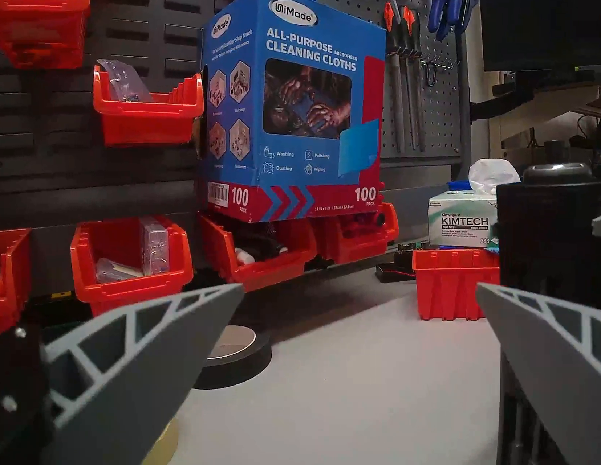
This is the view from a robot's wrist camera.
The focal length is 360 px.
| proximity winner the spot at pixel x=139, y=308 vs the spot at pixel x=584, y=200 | The spot at pixel x=139, y=308 |
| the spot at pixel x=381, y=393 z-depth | 33 cm |
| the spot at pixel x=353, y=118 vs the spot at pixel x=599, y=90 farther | The spot at pixel x=599, y=90 |
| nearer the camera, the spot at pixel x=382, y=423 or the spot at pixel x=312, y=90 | The spot at pixel x=382, y=423 |
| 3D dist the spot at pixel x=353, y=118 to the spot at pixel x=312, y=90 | 7 cm |
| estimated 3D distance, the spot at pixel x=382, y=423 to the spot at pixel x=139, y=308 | 26 cm |
